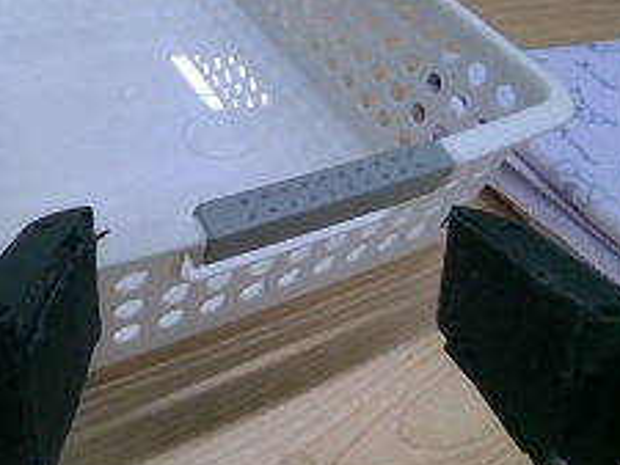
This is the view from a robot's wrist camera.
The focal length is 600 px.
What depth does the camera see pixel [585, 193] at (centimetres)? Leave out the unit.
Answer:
26.4
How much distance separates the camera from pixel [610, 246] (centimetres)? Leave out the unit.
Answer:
26.1
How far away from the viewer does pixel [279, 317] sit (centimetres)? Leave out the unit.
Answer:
22.8
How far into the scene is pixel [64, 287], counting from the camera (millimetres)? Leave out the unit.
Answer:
78
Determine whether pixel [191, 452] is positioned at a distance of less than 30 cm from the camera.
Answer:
yes
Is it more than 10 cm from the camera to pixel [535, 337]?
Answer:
no
